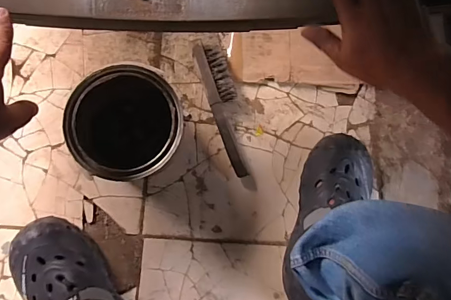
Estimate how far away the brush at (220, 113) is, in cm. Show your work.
Edges: (195, 44), (243, 178)
Actual size across the line of sight ≈ 24.1 cm
Size in the image = √((243 − 195)² + (178 − 44)²) = 142 px
Focal length ≈ 380 px
Distance = focal length × actual size ÷ size in the image = 380 × 24.1 ÷ 142 = 64.5 cm
